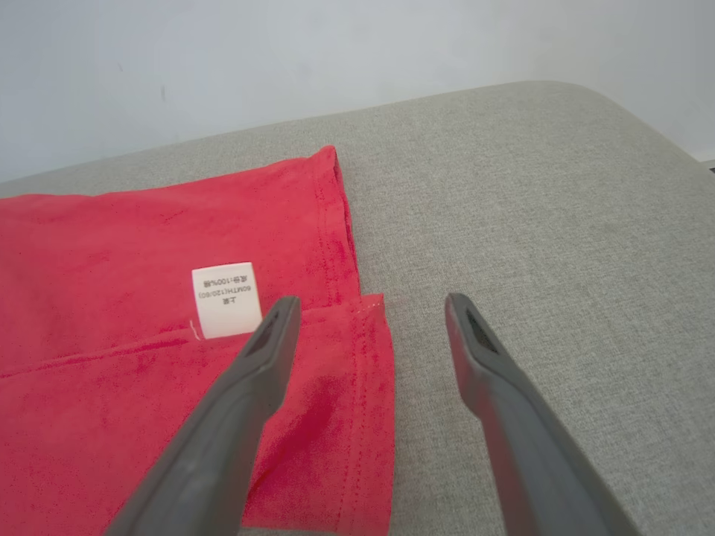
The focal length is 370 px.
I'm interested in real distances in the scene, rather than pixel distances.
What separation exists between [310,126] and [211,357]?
9.91 inches

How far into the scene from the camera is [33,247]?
0.805 ft

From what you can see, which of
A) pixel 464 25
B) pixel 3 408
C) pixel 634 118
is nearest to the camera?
pixel 3 408

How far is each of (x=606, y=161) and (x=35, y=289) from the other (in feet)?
1.289

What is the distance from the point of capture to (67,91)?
489mm

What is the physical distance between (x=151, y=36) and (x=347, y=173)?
0.358 m

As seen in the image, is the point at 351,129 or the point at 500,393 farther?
the point at 351,129

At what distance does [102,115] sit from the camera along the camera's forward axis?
515 mm

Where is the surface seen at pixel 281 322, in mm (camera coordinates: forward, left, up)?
(97, 20, -14)

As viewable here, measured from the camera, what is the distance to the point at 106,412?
0.167 m

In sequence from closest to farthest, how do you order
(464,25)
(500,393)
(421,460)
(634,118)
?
(500,393), (421,460), (634,118), (464,25)

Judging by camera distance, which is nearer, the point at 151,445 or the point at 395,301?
the point at 151,445

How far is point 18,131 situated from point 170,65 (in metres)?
0.232

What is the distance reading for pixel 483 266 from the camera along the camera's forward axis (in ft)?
0.670

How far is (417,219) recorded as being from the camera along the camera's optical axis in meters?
0.235

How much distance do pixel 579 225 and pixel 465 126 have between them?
144 mm

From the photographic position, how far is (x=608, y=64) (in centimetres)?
53.0

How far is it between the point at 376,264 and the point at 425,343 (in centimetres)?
5.8

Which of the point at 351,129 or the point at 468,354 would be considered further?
the point at 351,129

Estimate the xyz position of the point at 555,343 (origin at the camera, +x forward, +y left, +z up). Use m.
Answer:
(0.169, -0.097, -0.037)

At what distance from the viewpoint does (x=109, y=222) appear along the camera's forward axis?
0.848 ft

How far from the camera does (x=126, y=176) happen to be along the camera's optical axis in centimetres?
32.4

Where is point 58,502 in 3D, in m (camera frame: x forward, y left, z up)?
(0.143, 0.121, -0.094)
